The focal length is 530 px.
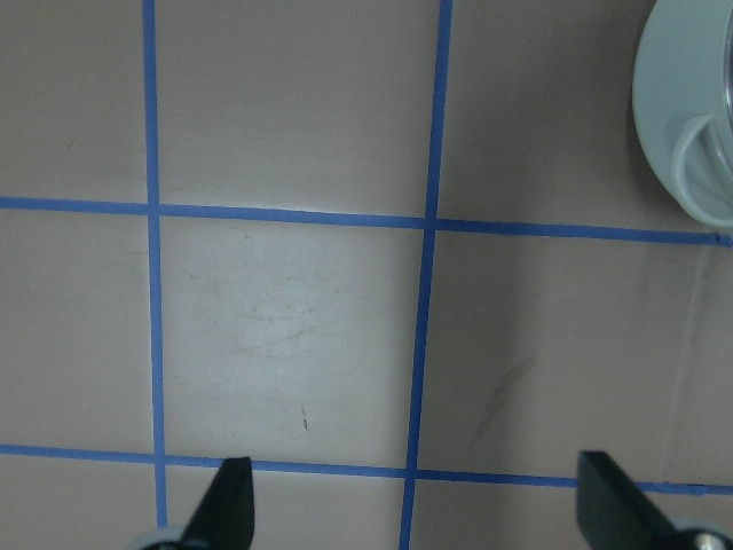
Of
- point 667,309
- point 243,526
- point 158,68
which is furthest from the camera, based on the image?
point 667,309

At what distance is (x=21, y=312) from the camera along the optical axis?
47.6 cm

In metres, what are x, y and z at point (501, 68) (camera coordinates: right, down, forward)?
(0.106, -0.168, 0.427)

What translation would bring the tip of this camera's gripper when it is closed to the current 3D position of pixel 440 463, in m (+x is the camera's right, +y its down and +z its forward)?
(0.054, 0.117, 0.338)

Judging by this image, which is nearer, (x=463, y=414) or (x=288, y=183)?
(x=288, y=183)

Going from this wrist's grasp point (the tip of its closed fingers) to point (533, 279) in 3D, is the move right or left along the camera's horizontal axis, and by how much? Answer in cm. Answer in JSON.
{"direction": "right", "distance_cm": 13.0}

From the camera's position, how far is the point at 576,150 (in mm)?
439

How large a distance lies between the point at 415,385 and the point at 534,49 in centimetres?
30.0

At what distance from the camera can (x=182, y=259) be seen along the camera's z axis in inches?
18.27

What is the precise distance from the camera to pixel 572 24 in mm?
420

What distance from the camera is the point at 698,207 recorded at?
1.230 feet

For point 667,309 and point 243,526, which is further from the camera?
point 667,309

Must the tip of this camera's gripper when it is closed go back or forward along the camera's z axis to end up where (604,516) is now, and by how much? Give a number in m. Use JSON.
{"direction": "back", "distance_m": 0.032}

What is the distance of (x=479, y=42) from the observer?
1.390 feet

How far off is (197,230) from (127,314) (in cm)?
10.1

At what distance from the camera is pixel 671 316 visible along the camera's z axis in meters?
0.466

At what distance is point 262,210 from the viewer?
0.454 m

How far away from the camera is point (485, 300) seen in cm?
46.6

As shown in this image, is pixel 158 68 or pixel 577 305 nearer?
pixel 158 68

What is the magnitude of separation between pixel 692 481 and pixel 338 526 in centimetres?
33.8

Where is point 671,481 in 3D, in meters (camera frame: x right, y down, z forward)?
(0.285, 0.193, 0.499)

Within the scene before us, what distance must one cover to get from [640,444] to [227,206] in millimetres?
432

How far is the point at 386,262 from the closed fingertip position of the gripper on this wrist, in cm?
30.9

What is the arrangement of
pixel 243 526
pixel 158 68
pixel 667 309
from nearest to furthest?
pixel 243 526, pixel 158 68, pixel 667 309

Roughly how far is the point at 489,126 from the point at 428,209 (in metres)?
0.083

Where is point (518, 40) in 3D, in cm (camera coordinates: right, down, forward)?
(11.8, -18.8, 42.3)

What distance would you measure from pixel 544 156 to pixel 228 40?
0.274 m
